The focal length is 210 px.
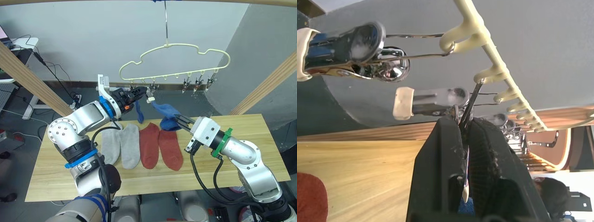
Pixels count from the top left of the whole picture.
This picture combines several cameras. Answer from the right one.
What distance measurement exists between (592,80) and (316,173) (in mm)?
645

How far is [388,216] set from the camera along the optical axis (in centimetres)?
38.5

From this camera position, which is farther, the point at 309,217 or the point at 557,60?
the point at 557,60

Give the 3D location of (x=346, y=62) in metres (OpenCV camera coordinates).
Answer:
(-0.058, -0.028, 0.123)

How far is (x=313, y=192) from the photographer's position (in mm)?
261

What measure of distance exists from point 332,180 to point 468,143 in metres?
0.28

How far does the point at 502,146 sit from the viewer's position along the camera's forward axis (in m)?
0.07

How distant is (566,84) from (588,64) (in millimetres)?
71

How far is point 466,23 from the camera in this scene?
0.339ft

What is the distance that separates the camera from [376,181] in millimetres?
376

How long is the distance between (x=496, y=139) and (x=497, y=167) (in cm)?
1.3

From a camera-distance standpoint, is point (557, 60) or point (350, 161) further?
point (557, 60)

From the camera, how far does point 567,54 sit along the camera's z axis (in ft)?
1.85

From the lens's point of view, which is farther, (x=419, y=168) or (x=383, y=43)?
(x=383, y=43)

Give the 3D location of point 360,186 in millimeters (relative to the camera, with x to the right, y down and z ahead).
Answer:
(-139, 124, 339)

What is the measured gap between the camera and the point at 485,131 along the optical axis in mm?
79

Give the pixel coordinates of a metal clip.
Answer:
[430,101]

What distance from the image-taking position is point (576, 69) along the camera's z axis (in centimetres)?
55.7
